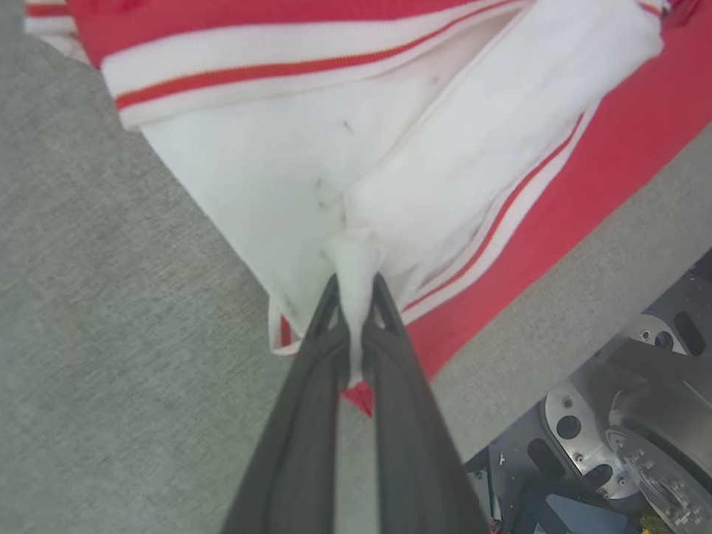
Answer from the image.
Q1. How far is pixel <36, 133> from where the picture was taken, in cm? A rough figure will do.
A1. Its depth is about 13 cm.

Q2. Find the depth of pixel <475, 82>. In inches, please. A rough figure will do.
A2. About 4 in.

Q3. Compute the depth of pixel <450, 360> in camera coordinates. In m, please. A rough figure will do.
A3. Estimated at 0.15 m.

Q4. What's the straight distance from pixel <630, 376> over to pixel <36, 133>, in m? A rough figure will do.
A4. Around 0.47 m.

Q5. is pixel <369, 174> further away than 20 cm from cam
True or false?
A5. False

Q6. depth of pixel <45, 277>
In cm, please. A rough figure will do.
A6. Looks like 13 cm.

